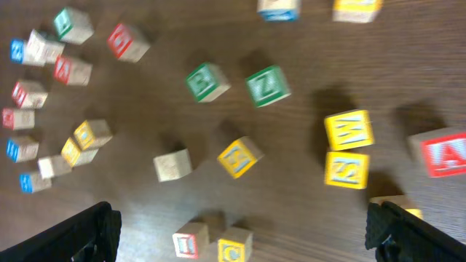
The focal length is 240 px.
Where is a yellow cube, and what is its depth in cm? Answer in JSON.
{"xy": [348, 127], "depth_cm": 20.0}
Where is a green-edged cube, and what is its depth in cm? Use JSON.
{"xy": [207, 83], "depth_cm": 24.3}
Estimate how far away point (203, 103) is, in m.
0.282
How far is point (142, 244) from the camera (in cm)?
35.1
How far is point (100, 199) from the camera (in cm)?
37.3
